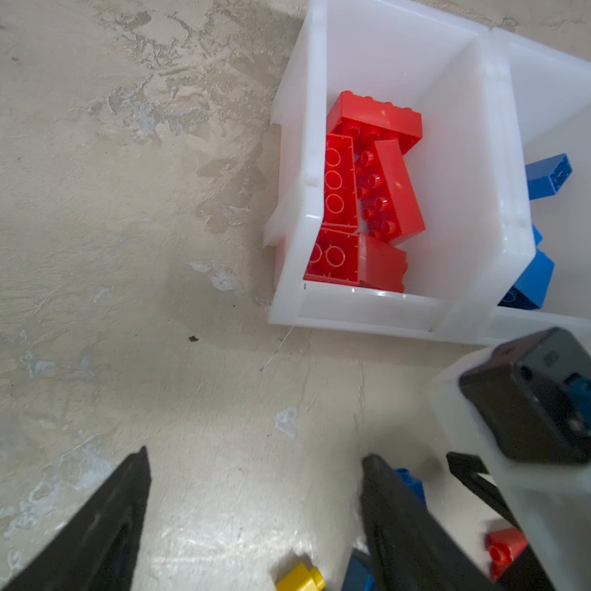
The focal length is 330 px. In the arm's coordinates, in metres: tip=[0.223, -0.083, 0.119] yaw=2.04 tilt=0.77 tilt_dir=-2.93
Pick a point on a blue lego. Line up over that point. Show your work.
Blue lego: at (546, 173)
Going straight down, the gripper lands at: (210, 432)
Gap right in the picture ≈ 0.242 m
Gap up in the picture ≈ 0.165 m
Picture right, in the arm's axes = (cos(yaw), sin(yaw)) = (cos(2.04), sin(2.04)) = (-0.452, 0.892)
Picture up, in the arm's axes = (-sin(yaw), cos(yaw)) = (-0.892, -0.452)
Move = gap right × picture right + gap up × picture up = 0.242 × (-0.452, 0.892) + 0.165 × (-0.892, -0.452) = (-0.257, 0.141) m
New position = tip + move = (0.223, -0.083) + (-0.257, 0.141) = (-0.034, 0.058) m
Distance to move = √((-0.257)² + 0.141²) = 0.293 m
Lined up to begin with (within 0.02 m)? 0.293 ≥ 0.02, so no
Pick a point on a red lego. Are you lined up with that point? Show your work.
Red lego: at (392, 216)
Going straight down, the gripper lands at: (210, 432)
Gap right in the picture ≈ 0.113 m
Gap up in the picture ≈ 0.125 m
Picture right, in the arm's axes = (cos(yaw), sin(yaw)) = (cos(2.04), sin(2.04)) = (-0.452, 0.892)
Picture up, in the arm's axes = (-sin(yaw), cos(yaw)) = (-0.892, -0.452)
Move = gap right × picture right + gap up × picture up = 0.113 × (-0.452, 0.892) + 0.125 × (-0.892, -0.452) = (-0.163, 0.044) m
New position = tip + move = (0.223, -0.083) + (-0.163, 0.044) = (0.060, -0.039) m
Distance to move = √((-0.163)² + 0.044²) = 0.169 m
Lined up (within 0.02 m)? 0.169 ≥ 0.02, so no
